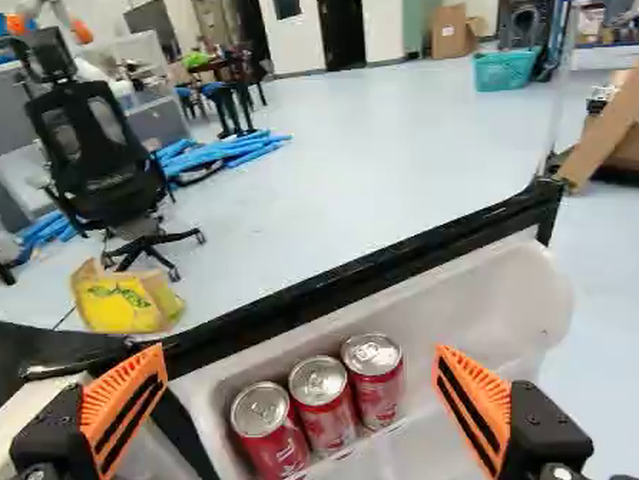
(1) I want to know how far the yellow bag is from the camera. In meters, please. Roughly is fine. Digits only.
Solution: 1.5
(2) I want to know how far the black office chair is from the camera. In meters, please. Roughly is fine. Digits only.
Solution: 1.6
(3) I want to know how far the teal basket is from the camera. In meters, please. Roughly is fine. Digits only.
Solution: 3.4
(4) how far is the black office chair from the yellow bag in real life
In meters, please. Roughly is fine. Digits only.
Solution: 0.7
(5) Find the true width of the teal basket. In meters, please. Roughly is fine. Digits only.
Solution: 0.4
